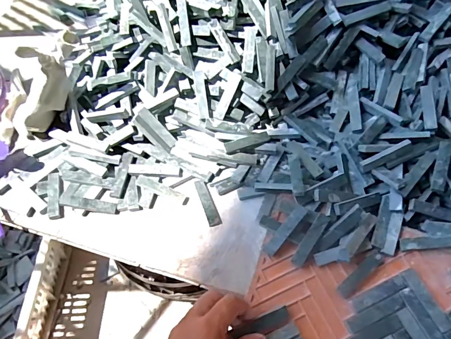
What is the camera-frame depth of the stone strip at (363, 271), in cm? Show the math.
Opposite edges: (380, 253), (340, 295)
Physical span parallel to the image plane ≈ 6.0 cm
Span in the image = √((380 - 340)² + (295 - 253)²) = 58 px
Focal length ≈ 370 px
Distance from the camera = focal length × physical span / span in the image = 370 × 6.0 / 58 = 38.3 cm
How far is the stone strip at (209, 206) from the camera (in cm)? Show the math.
Opposite edges: (199, 180), (216, 226)
Physical span parallel to the image plane ≈ 5.8 cm
Span in the image = √((216 - 199)² + (226 - 180)²) = 49 px
Distance from the camera = focal length × physical span / span in the image = 370 × 5.8 / 49 = 43.8 cm
